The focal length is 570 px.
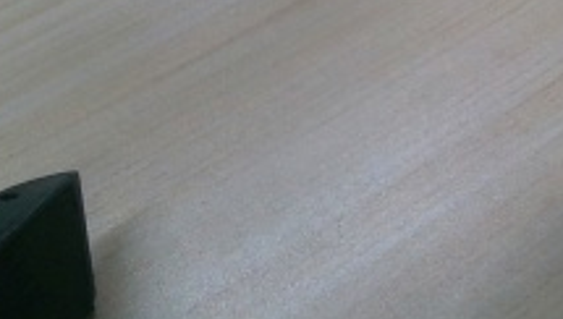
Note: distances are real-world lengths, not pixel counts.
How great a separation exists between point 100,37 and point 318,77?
57 millimetres

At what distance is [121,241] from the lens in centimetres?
12.7

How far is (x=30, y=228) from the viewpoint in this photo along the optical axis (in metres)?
0.08

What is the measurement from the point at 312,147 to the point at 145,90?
0.04m

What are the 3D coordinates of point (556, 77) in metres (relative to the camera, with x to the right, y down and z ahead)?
(0.069, -0.021, 0.139)

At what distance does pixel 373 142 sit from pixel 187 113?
0.04m

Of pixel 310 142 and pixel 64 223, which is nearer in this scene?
pixel 64 223

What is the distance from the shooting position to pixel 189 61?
14.0cm

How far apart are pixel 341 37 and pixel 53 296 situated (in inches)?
3.55

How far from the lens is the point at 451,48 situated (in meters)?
0.14

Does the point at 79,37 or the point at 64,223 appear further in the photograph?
the point at 79,37

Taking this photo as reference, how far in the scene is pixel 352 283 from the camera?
0.392 ft

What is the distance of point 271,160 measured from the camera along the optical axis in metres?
0.13

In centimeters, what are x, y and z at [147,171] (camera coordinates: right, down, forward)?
(-3.1, 0.3, 13.3)

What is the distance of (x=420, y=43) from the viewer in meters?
0.14

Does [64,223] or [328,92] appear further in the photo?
[328,92]

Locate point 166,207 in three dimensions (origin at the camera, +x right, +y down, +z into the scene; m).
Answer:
(-0.026, 0.011, 0.129)

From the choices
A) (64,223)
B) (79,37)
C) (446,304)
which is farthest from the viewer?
(79,37)

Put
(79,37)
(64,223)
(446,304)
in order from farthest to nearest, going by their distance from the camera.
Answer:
1. (79,37)
2. (446,304)
3. (64,223)

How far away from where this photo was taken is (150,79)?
0.14 m

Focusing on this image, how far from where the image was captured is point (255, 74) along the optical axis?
0.14 m

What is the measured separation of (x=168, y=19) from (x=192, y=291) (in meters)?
0.07
